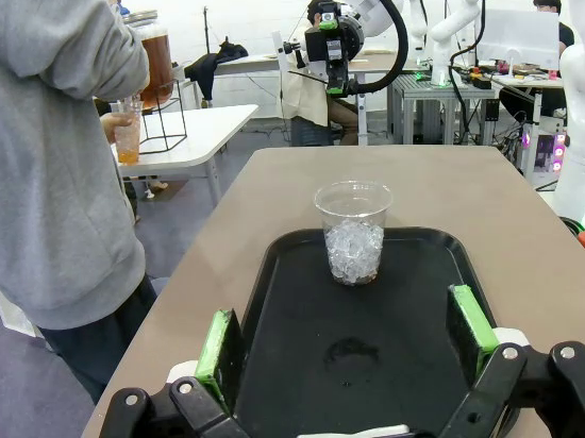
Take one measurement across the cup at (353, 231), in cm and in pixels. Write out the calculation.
Actual size ≈ 12.5 cm
Endpoints: (353, 181), (353, 284)
Size in the image = 284 − 181 = 103 px
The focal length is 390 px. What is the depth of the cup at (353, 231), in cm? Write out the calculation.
Distance from the camera = focal length × actual size ÷ size in the image = 390 × 12.5 ÷ 103 = 47.3 cm
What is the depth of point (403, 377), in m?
0.330
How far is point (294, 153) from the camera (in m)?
0.895
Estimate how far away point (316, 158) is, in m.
0.847
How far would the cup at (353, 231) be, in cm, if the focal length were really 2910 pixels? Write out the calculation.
Distance from the camera = focal length × actual size ÷ size in the image = 2910 × 12.5 ÷ 103 = 353.2 cm
